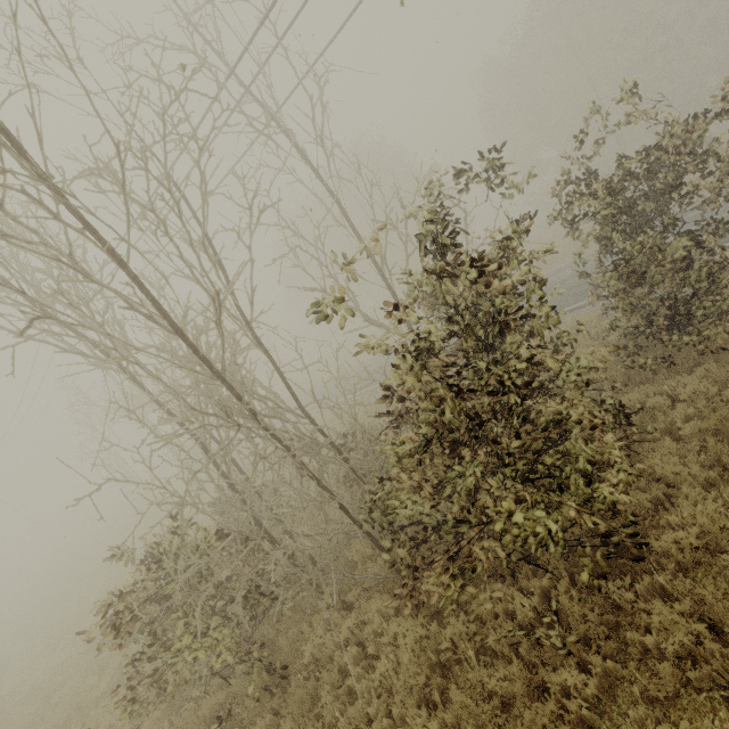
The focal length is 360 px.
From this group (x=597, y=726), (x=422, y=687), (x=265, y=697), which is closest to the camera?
(x=597, y=726)

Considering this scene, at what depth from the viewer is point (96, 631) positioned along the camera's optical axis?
512 inches

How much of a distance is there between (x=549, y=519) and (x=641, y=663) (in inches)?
108

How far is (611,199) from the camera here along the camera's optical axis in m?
6.13

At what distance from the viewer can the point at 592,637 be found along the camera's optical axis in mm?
4355

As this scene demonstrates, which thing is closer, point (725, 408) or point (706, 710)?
point (706, 710)

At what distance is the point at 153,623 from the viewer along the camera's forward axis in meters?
6.36

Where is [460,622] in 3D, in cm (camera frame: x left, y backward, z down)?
(-143, -542, 383)

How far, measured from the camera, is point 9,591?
29219 millimetres

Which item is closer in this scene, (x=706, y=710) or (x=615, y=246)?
(x=706, y=710)

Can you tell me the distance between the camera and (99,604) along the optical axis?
234 inches

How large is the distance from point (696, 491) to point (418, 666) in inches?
188

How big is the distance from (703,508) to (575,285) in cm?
1235

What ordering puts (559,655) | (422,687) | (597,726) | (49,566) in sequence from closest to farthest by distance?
(597,726) → (559,655) → (422,687) → (49,566)

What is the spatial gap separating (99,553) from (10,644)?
18.3ft

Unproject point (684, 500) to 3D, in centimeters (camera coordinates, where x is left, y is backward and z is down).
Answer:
(-464, -529, 198)

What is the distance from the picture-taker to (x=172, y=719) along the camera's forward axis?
7.28m

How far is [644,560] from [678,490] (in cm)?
127

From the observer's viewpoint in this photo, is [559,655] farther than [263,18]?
No

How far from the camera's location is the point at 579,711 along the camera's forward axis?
4.01m

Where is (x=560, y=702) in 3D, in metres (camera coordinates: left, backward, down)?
(-2.29, -4.25, 3.93)

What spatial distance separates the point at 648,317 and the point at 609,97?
3132 centimetres
